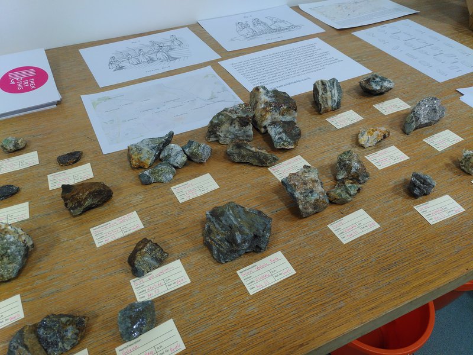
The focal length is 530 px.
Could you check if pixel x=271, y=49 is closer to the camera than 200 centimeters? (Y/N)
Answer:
Y
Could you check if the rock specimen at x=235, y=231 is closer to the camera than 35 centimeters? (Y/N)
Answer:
N
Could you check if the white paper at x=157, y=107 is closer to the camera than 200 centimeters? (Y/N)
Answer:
Y
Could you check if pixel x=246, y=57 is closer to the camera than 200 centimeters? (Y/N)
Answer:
Y
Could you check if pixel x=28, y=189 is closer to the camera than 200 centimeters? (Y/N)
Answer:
Y
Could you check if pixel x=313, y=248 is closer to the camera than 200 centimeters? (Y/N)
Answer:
Y
